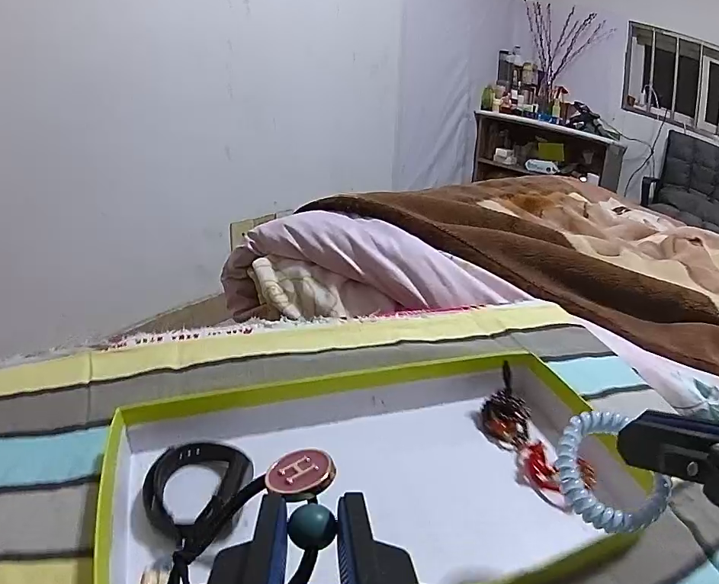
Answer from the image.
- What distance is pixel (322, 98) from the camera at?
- That's 149.8 cm.
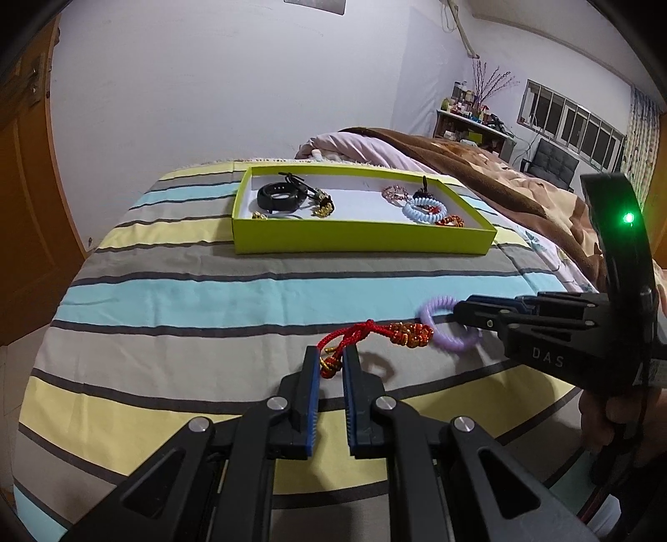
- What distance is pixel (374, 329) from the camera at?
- That's 13.2 cm.
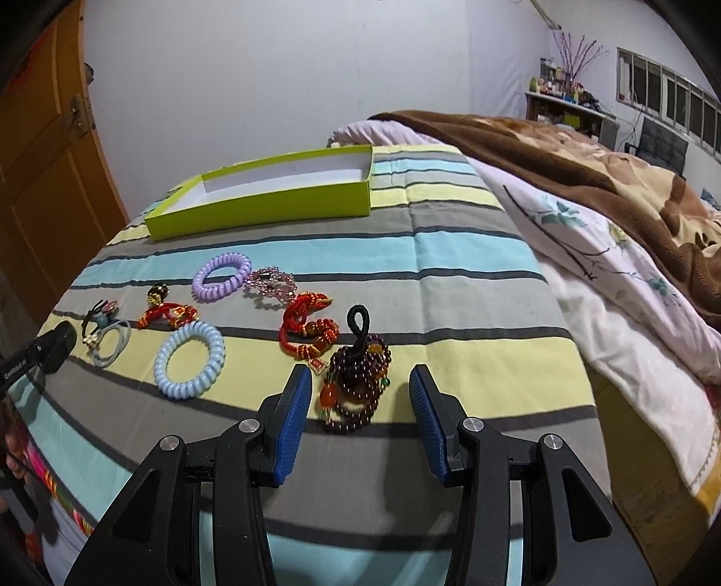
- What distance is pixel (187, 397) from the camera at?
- That's 12.6 cm.
